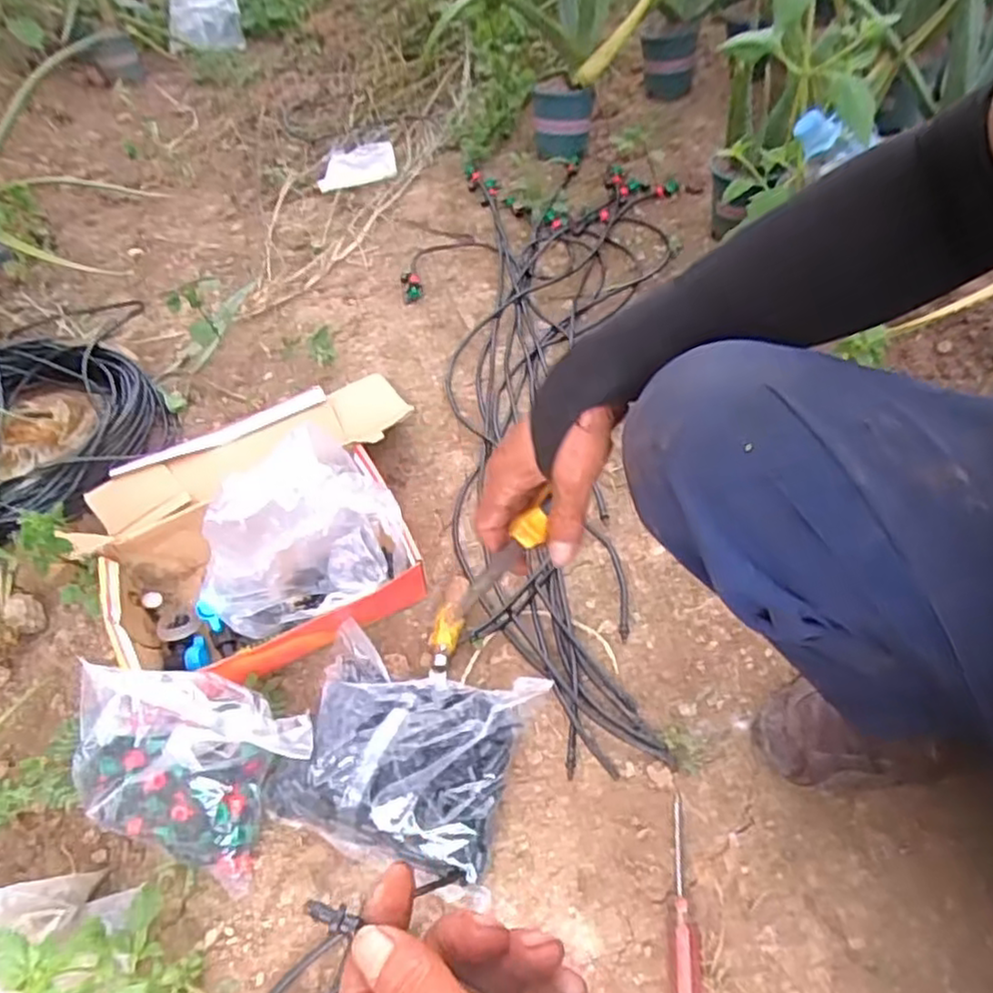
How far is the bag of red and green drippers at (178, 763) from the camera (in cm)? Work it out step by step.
Edges: (80, 660), (287, 759)
True size ≈ 19.8 cm
Size in the image = √((287 − 80)² + (759 − 660)²) = 229 px
Focal length ≈ 700 px
Depth = focal length × true size / size in the image = 700 × 19.8 / 229 = 60.5 cm
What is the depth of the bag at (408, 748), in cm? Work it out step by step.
Edges: (269, 777), (491, 844)
True size ≈ 20.6 cm
Size in the image = √((491 − 269)² + (844 − 777)²) = 232 px
Depth = focal length × true size / size in the image = 700 × 20.6 / 232 = 62.2 cm
